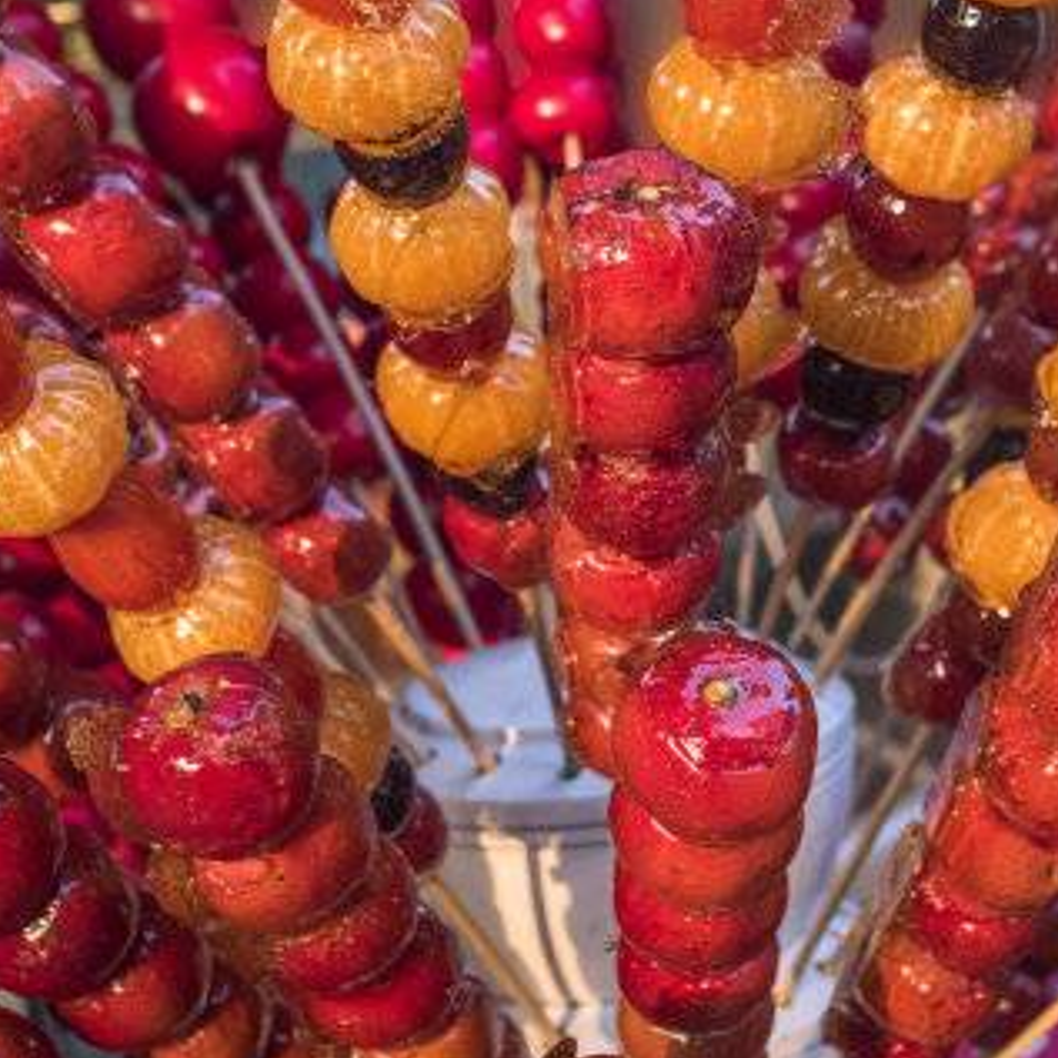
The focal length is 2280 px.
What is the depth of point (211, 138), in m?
0.536
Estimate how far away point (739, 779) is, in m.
0.356
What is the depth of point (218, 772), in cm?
35.5
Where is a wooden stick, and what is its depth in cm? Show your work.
Location: (362, 402)
Endpoints: (245, 165), (482, 649)
Apparent span = √((482 - 245)² + (649 - 165)²) = 539 px
Actual span ≈ 12.5 cm
Distance from the camera = focal length × actual span / apparent span = 2280 × 12.5 / 539 = 52.9 cm
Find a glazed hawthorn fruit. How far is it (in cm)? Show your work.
Location: (715, 735)
Endpoints: (695, 632), (739, 839)
Apparent span = √((739 - 695)² + (839 - 632)²) = 212 px
Actual span ≈ 3.3 cm
Distance from the camera = focal length × actual span / apparent span = 2280 × 3.3 / 212 = 35.5 cm
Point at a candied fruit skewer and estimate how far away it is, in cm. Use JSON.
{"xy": [405, 165], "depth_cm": 41.0}
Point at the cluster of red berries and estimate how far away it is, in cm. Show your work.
Location: (635, 412)
Endpoints: (609, 772), (655, 151)
Apparent span = √((655 - 609)² + (772 - 151)²) = 623 px
Actual span ≈ 10.0 cm
Distance from the camera = focal length × actual span / apparent span = 2280 × 10.0 / 623 = 36.6 cm
